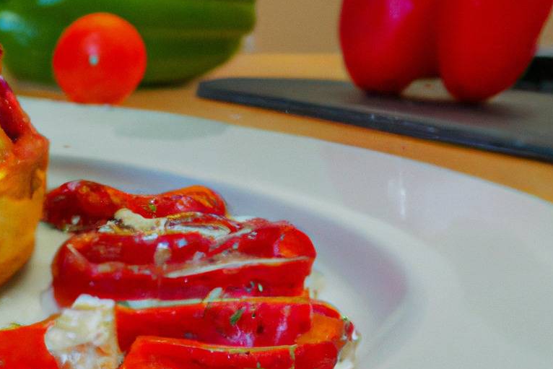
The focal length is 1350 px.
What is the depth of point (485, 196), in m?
0.32
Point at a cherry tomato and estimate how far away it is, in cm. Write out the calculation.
Location: (99, 59)
Edges: (61, 87), (137, 31)
Apparent size = sqrt((137 - 61)^2 + (87 - 31)^2) = 94 px
Actual size: about 3.1 cm
Distance = focal length * actual size / apparent size = 1350 * 3.1 / 94 = 44.5 cm
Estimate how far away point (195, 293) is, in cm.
28.6
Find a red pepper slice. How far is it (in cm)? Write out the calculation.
Location: (185, 262)
Edges: (52, 268), (314, 255)
Apparent size = sqrt((314 - 52)^2 + (268 - 255)^2) = 262 px
Actual size: about 5.6 cm
Distance = focal length * actual size / apparent size = 1350 * 5.6 / 262 = 28.9 cm
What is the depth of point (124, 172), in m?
0.35
